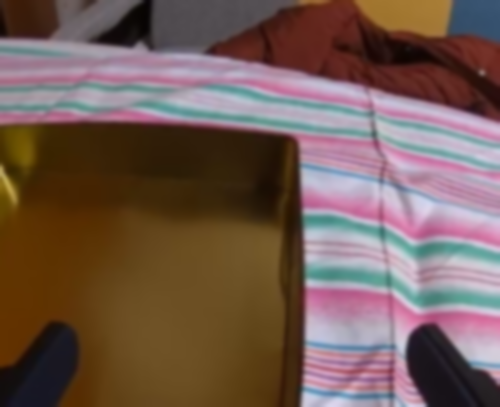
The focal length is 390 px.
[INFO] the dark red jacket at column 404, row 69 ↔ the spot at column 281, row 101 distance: 25.6cm
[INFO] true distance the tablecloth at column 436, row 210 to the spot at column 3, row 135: 37.9cm
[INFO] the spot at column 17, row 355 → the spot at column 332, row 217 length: 23.9cm
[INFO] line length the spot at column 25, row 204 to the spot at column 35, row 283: 8.4cm
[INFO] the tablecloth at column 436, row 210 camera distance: 30.5cm
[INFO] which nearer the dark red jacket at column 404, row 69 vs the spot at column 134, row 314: The spot at column 134, row 314
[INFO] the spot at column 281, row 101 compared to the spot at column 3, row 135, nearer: The spot at column 3, row 135
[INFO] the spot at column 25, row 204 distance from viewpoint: 28.9cm
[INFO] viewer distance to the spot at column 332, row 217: 28.7cm
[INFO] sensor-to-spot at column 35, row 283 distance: 23.8cm
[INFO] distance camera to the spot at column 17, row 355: 20.1cm
